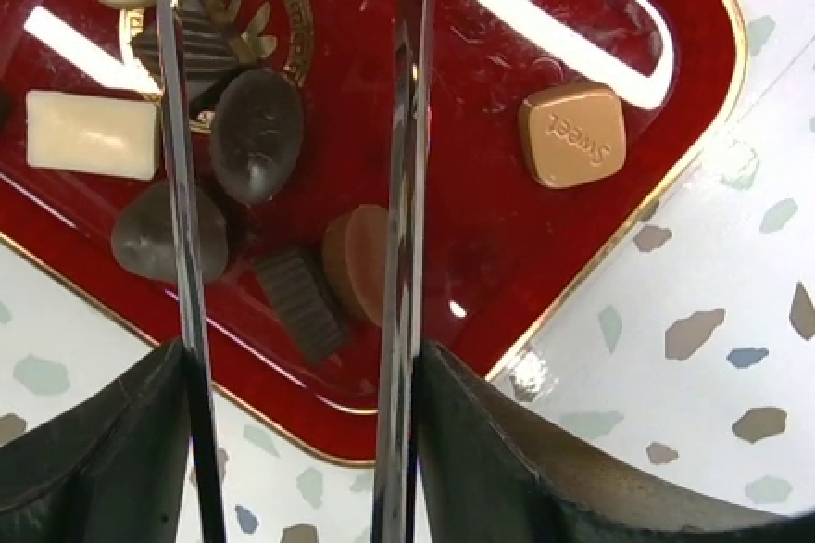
Q1. Between the cream bar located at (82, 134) and the image centre, which has the larger pixel x-coordinate, the object or the centre?
A1. The centre.

Q2. Sliding the cream bar straight sideways out of the frame, which way is the shorter trip, right or left?
A2. Left.

